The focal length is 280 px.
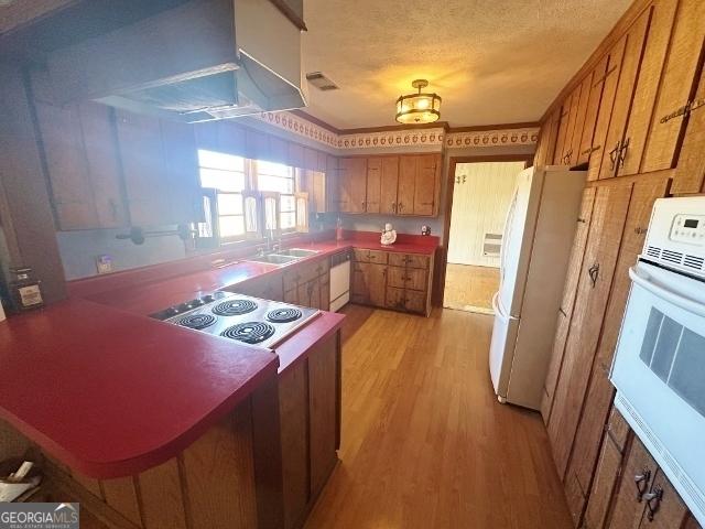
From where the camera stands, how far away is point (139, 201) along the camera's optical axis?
1.61m

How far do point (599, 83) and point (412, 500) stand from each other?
2595 mm

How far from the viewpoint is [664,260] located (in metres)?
0.81

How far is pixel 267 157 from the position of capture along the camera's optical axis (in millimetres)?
2793

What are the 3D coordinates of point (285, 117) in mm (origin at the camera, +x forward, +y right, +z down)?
(3008, -722, -1593)

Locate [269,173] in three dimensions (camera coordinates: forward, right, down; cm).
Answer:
(312, -93, -102)

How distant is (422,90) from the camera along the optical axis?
2.46 meters

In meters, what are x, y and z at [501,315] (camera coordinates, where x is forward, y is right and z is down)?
(2.15, 1.15, 0.40)

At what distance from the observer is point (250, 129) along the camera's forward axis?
8.48 ft

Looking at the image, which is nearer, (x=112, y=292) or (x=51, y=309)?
(x=51, y=309)

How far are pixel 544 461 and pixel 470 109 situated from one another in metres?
3.09

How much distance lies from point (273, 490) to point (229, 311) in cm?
81

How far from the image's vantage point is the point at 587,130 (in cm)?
177

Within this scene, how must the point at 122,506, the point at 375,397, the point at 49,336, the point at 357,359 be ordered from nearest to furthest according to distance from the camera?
the point at 49,336 < the point at 122,506 < the point at 375,397 < the point at 357,359

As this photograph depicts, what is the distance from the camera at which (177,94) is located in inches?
43.6

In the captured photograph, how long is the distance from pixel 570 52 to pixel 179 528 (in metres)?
3.15

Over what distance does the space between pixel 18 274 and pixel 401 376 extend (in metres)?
2.43

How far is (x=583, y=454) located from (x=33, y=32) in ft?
9.01

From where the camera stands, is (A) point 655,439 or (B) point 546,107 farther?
(B) point 546,107

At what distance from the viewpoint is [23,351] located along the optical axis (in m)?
0.90

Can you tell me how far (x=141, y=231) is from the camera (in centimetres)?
177

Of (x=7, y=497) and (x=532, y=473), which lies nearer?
(x=7, y=497)

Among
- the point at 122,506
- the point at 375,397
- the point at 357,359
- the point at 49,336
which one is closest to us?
the point at 49,336
